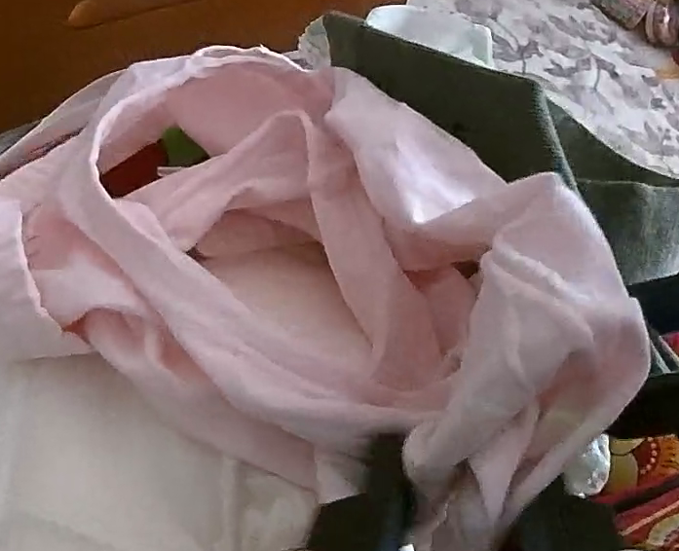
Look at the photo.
**Question:** How far into the scene is the point at <380, 260>, counting from the camera? Tell me briefly.
**Answer:** Estimated at 0.131 metres.

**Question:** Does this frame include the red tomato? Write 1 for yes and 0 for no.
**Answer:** 0

**Question:** I want to know how far the pink garment @ <306, 255> is from the point at <365, 422>. Answer in a sentence. Not visible? Then just say "None".
**Answer:** I get 0.048 metres.

